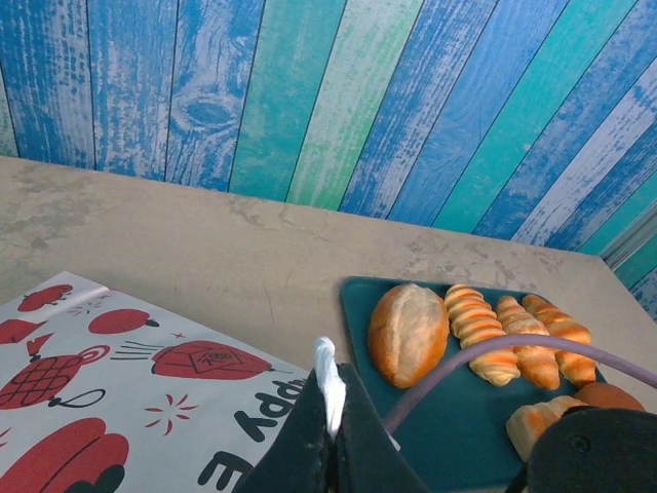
Ranking the spot at (520,229) and the spot at (449,183) by depth, the farther comes out as the spot at (520,229).
The photo places the spot at (556,255) at a depth of 81.1 centimetres.
Measured point to point, the spot at (376,169) and the spot at (393,389) are 35.4 centimetres apart.
